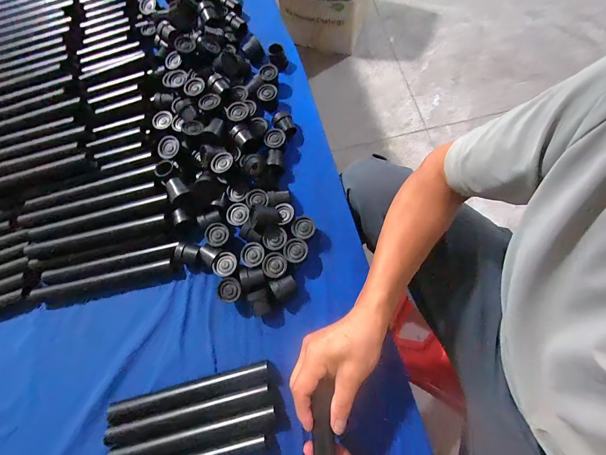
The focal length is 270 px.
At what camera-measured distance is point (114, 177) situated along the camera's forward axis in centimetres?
43.5

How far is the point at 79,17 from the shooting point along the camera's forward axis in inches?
21.72

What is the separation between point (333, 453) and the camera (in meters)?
0.304

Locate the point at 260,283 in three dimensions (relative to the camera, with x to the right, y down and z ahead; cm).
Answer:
(-5.9, 7.8, 38.3)

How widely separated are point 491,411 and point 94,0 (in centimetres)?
103.8

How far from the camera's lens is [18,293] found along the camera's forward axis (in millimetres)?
417

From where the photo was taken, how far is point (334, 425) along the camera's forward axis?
28.6 centimetres

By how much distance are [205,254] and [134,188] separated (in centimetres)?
15.9

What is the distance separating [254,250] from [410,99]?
3.898 ft

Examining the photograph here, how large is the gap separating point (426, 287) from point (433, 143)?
0.946m

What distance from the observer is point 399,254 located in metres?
0.337

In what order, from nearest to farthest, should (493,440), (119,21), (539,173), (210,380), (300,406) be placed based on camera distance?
(539,173) < (300,406) < (210,380) < (493,440) < (119,21)

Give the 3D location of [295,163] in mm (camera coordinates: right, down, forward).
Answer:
(-12, -106, 453)

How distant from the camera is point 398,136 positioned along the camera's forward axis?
1223 millimetres

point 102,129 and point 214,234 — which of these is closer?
point 214,234

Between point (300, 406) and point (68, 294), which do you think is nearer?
point (300, 406)

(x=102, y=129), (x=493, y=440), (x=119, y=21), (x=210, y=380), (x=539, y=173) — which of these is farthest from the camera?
(x=119, y=21)

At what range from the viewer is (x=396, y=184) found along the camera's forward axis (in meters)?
0.425

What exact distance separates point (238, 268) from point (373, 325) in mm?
199

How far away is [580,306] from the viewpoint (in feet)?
0.779

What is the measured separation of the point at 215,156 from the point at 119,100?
0.232 meters

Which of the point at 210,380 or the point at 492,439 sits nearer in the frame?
the point at 210,380

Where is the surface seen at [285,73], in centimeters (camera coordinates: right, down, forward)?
(-3.3, -29.0, 51.5)
